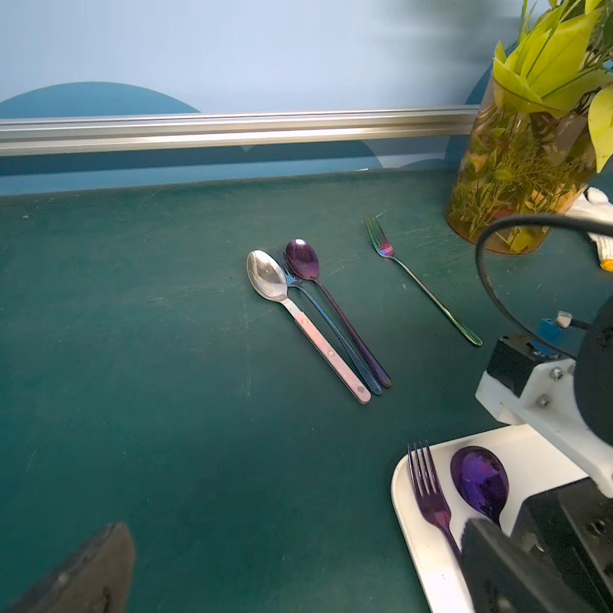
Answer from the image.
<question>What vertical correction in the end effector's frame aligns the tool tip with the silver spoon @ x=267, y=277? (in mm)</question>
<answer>The up/down move of the end effector in its own frame that lines it up with the silver spoon @ x=267, y=277 is 39 mm down.</answer>
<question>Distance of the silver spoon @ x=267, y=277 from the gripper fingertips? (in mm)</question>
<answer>Straight-line range from the fingertips to the silver spoon @ x=267, y=277: 306 mm.</answer>
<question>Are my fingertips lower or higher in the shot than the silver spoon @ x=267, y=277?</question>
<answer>In the shot, the fingertips appear lower than the silver spoon @ x=267, y=277.</answer>
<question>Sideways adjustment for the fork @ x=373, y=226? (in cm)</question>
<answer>The left-right offset of the fork @ x=373, y=226 with respect to the end effector is 10.6 cm right.</answer>
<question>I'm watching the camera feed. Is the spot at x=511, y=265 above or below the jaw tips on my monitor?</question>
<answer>In the camera image, the spot at x=511, y=265 is above the jaw tips.</answer>
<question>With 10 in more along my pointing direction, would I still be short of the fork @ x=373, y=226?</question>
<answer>yes</answer>
